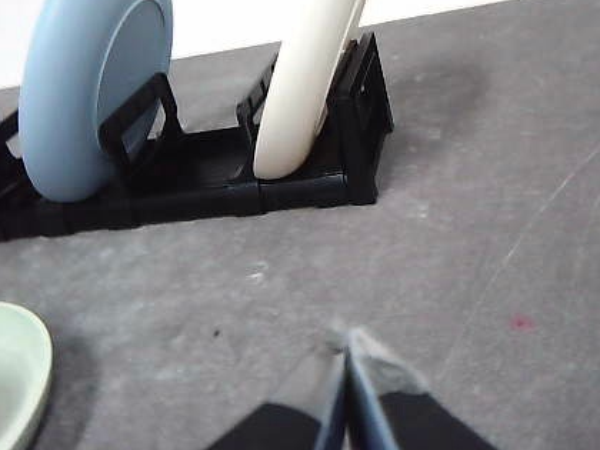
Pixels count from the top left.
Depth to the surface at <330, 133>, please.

16.7 in or so.

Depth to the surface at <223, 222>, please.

17.9 in or so.

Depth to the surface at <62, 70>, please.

15.4 in or so.

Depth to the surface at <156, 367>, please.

13.5 in or so.

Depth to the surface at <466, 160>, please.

17.2 in or so.

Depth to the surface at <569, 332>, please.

11.1 in or so.

